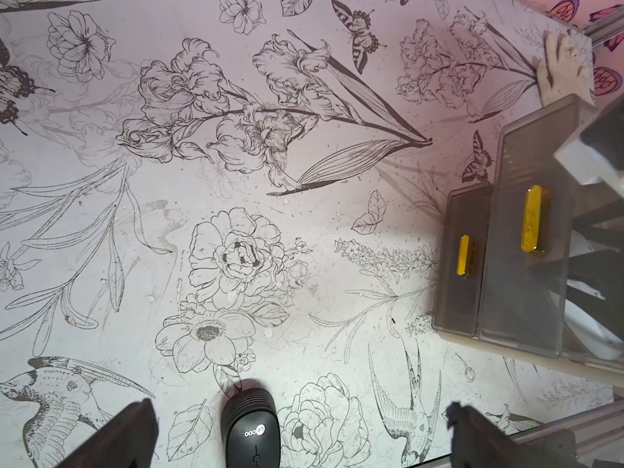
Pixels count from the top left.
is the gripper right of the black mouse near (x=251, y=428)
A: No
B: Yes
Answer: B: Yes
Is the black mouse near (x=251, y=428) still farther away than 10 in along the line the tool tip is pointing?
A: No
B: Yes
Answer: A: No
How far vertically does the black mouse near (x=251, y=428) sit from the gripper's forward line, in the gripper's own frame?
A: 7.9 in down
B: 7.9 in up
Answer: A: 7.9 in down
